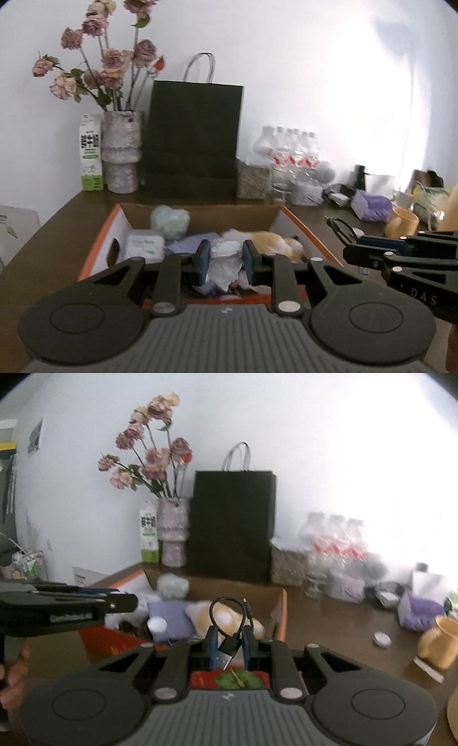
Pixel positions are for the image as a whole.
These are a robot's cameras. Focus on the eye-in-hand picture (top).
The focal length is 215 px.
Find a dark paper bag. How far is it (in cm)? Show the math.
Position in the image: (195, 138)
Edge pixels: (143, 141), (237, 146)
Size in pixels = √((237 - 143)² + (146 - 141)²) = 94 px
Real size ≈ 26.0 cm
Depth = focal length × real size / size in pixels = 215 × 26.0 / 94 = 59.5 cm
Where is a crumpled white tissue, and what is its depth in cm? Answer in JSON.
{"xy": [226, 257], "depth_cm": 14.4}
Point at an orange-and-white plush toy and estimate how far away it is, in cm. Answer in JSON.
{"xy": [274, 242], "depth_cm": 27.2}
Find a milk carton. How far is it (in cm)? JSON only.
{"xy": [91, 152], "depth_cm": 54.3}
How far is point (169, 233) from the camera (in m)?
0.342
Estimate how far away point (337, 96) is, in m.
0.674
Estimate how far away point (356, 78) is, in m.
0.651
